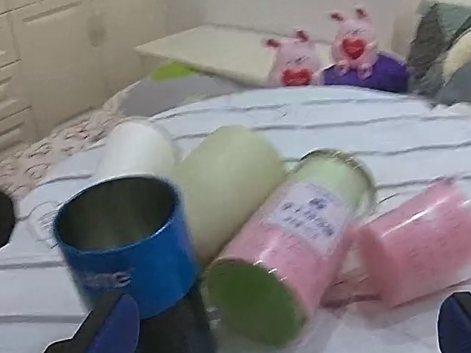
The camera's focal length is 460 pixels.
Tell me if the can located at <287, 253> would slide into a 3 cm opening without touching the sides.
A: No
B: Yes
A
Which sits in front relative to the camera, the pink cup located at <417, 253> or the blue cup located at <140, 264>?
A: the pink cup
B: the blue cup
B
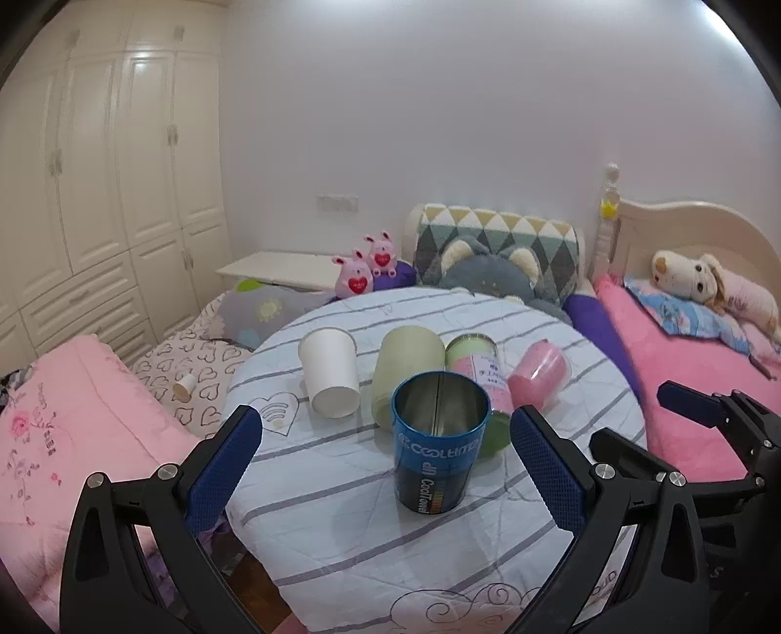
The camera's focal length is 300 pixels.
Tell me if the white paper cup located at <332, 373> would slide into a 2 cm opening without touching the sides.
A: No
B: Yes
A
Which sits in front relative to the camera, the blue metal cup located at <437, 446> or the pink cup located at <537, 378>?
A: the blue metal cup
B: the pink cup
A
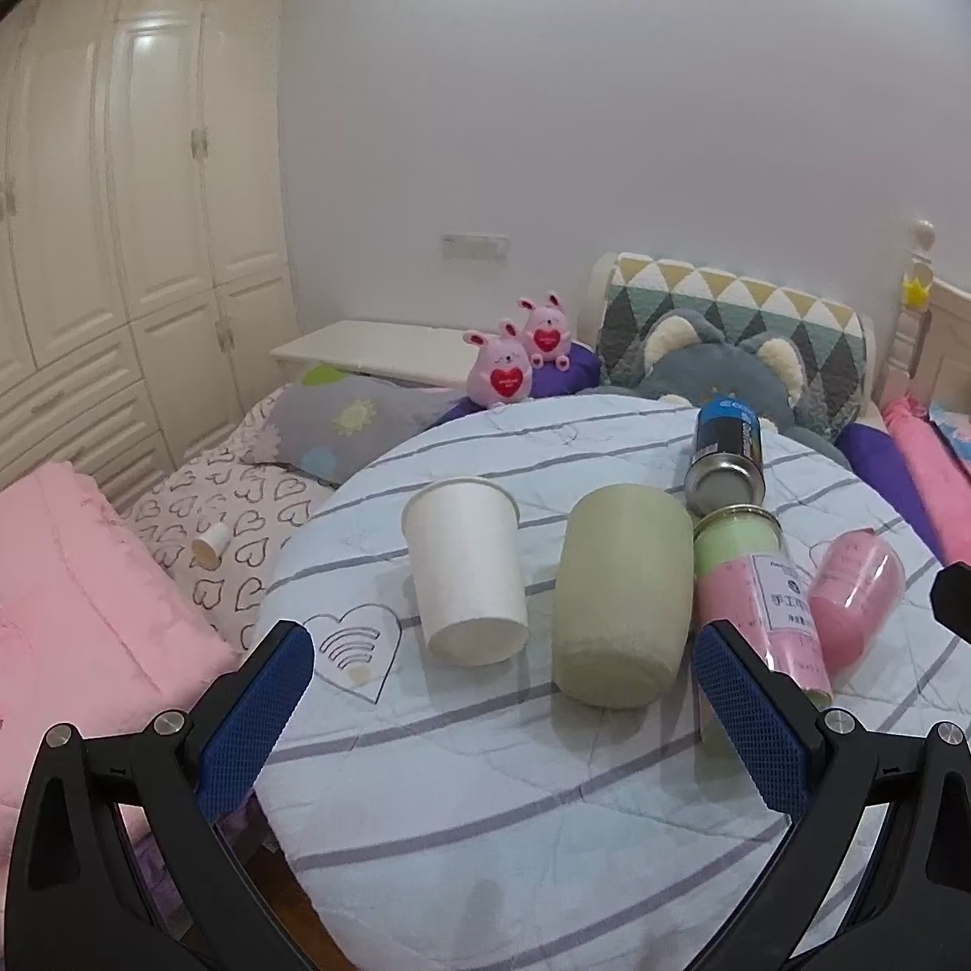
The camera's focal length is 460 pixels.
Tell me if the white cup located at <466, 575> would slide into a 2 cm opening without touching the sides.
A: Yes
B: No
B
